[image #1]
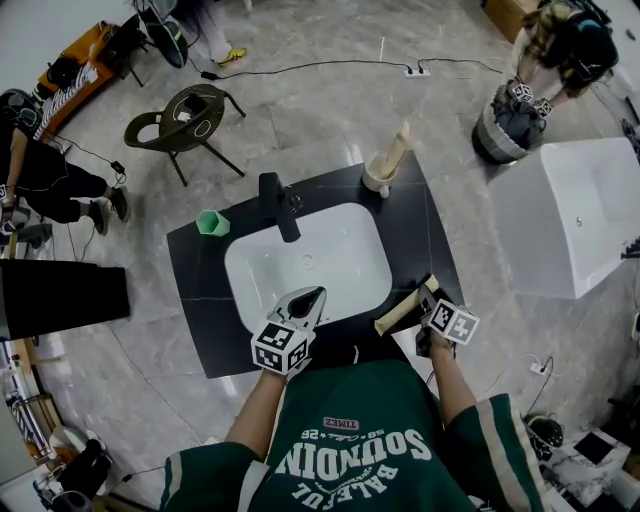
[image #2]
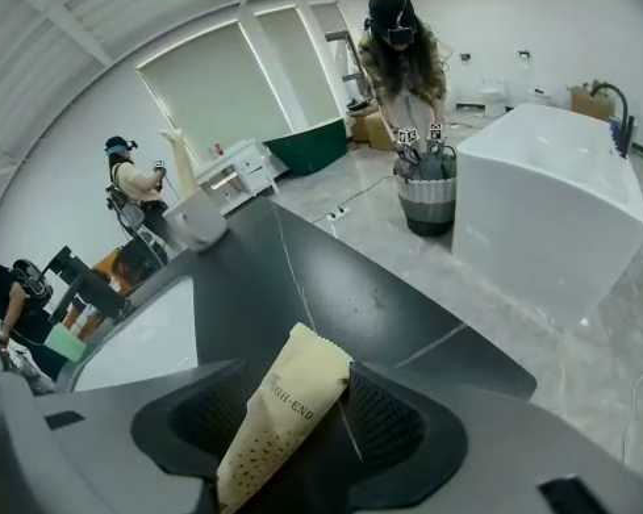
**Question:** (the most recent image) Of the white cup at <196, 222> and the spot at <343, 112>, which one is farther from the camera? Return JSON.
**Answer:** {"result": "spot at <343, 112>"}

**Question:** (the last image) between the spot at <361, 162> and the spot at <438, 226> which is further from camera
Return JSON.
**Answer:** {"result": "spot at <361, 162>"}

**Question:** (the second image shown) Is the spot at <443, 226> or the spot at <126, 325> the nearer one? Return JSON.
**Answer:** {"result": "spot at <126, 325>"}

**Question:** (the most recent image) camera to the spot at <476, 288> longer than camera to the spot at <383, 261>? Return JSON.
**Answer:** {"result": false}

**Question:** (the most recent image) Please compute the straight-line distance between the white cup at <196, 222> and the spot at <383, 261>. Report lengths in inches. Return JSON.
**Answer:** {"result_in": 41.5}

